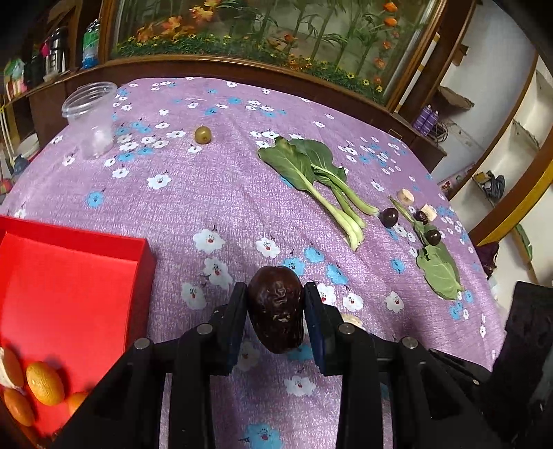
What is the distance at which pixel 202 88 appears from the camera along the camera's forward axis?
364 millimetres

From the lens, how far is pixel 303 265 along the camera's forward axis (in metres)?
0.183

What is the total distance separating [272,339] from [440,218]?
427 millimetres

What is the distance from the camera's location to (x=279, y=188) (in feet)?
0.761

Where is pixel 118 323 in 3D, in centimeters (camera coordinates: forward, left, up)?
(10.9, 11.0, -6.4)

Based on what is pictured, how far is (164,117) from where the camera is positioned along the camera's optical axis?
26.8 cm

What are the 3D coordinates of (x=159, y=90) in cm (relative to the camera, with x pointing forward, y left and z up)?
(32.5, 24.7, 30.3)

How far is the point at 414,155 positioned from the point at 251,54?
954 millimetres

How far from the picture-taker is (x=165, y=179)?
7.79 inches

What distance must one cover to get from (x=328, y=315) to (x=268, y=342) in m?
0.040

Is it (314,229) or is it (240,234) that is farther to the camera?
(314,229)

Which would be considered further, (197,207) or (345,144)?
(345,144)

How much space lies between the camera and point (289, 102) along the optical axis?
16.96 inches

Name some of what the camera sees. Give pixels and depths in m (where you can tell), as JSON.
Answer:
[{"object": "green round fruit", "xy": [203, 134], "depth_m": 0.241}, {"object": "clear jar", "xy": [91, 117]}, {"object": "red box", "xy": [69, 294]}, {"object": "loose leaf", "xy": [439, 269], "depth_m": 0.232}, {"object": "dark wrinkled date", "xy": [275, 307], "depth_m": 0.100}]

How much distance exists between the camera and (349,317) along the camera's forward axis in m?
0.163

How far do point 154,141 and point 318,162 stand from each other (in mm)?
221

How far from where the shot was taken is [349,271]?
0.192 meters

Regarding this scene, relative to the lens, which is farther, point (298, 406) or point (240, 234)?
point (240, 234)
